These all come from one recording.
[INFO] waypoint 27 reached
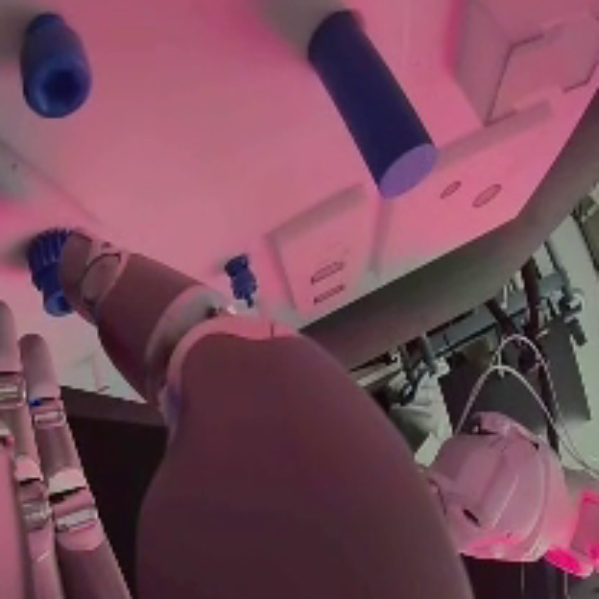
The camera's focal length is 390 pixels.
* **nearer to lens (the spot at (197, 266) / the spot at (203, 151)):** the spot at (203, 151)
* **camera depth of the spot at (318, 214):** 208 millimetres
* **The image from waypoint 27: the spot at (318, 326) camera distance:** 400 millimetres
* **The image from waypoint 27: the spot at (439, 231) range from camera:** 302 millimetres
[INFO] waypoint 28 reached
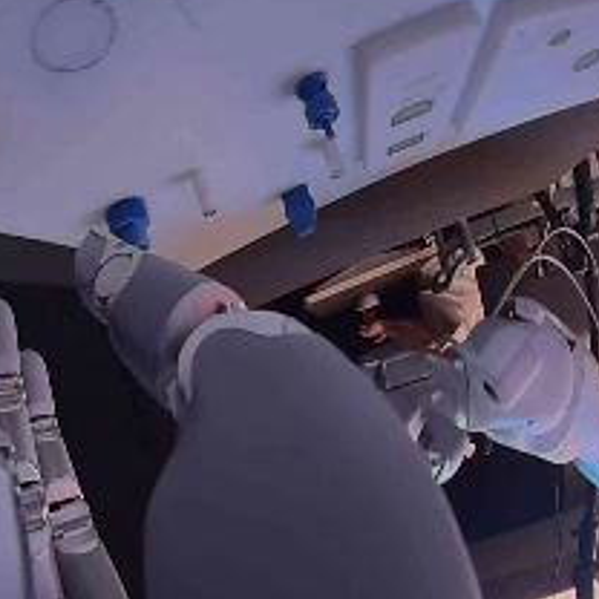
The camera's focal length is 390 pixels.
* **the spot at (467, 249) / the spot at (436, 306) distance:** 512 millimetres
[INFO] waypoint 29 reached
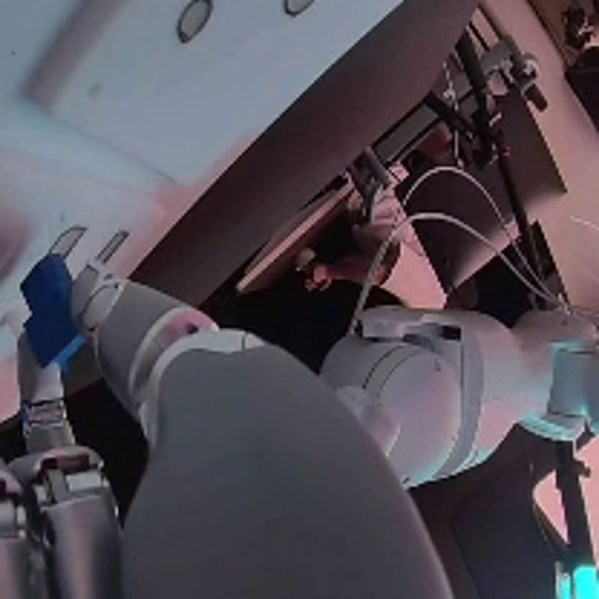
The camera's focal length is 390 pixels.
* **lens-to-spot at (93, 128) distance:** 102 millimetres
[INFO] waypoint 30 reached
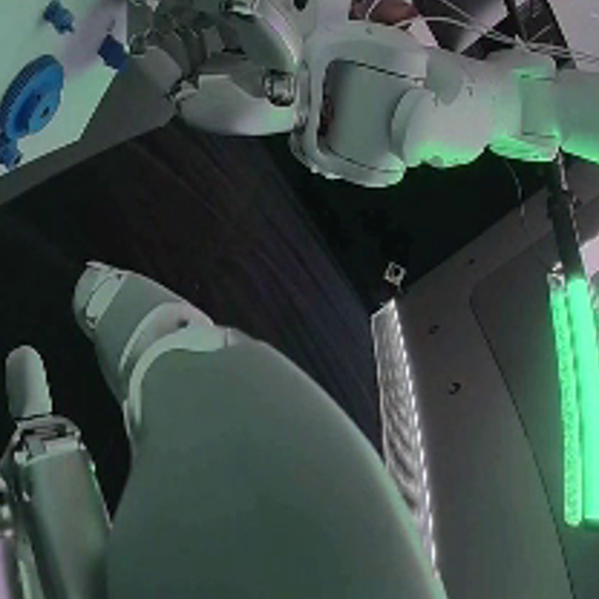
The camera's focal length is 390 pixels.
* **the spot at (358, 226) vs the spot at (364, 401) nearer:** the spot at (364, 401)
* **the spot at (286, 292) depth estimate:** 1993 millimetres
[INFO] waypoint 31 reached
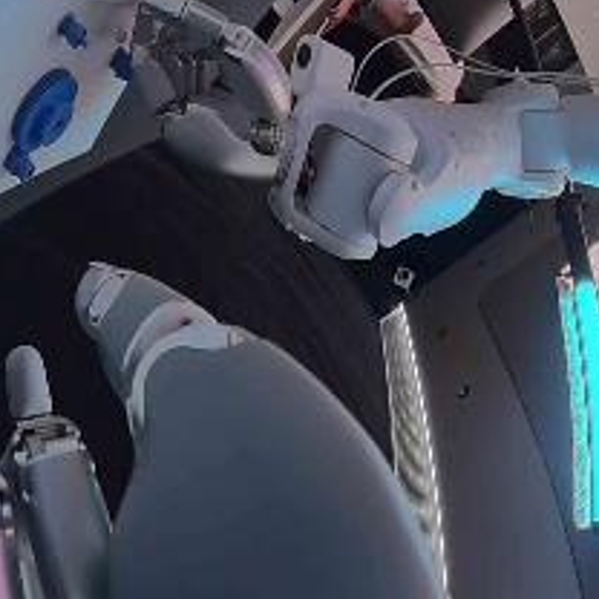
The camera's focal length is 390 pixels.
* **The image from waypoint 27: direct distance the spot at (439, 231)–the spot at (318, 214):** 134 millimetres
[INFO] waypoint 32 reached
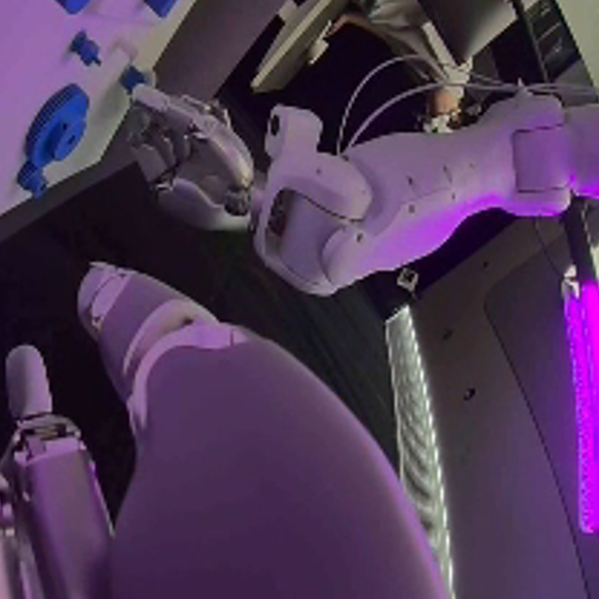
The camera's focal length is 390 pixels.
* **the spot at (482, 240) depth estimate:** 2999 millimetres
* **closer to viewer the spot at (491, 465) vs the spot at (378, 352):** the spot at (491, 465)
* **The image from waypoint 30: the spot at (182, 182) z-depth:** 1543 millimetres
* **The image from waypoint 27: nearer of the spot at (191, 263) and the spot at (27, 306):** the spot at (27, 306)
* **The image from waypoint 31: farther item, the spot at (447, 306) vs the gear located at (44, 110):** the spot at (447, 306)
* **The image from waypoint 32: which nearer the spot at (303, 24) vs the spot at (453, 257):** the spot at (303, 24)
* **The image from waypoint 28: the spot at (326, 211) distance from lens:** 370 millimetres
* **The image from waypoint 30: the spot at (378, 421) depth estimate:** 2472 millimetres
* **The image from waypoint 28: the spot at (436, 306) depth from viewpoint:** 1863 millimetres
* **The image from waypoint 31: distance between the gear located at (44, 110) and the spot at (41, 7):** 79 millimetres
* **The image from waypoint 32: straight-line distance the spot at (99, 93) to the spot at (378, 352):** 2583 millimetres
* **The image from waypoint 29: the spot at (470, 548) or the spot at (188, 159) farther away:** the spot at (470, 548)
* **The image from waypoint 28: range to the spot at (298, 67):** 158 millimetres
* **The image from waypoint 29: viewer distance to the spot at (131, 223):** 174 millimetres
